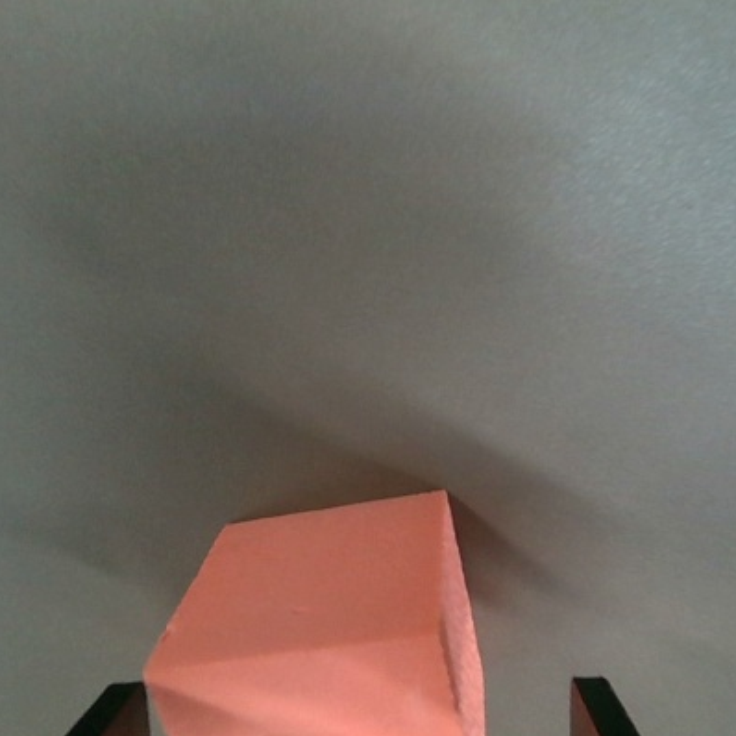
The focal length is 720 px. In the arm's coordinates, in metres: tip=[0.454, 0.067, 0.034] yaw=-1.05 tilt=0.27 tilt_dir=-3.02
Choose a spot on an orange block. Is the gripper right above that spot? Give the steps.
Orange block: at (328, 698)
Going straight down, the gripper lands at: (360, 692)
Gap right in the image ≈ -0.003 m
Gap up in the image ≈ 0.015 m
Image right, in the arm's axes = (cos(yaw), sin(yaw)) = (cos(-1.05), sin(-1.05)) = (0.498, -0.867)
Image up, in the arm's axes = (-sin(yaw), cos(yaw)) = (0.867, 0.498)
Move = gap right × image right + gap up × image up = -0.003 × (0.498, -0.867) + 0.015 × (0.867, 0.498) = (0.012, 0.010) m
New position = tip + move = (0.454, 0.067) + (0.012, 0.010) = (0.466, 0.077) m
Distance to move = √(0.012² + 0.010²) = 0.016 m
Lined up (within 0.02 m)? 0.016 < 0.02, so yes
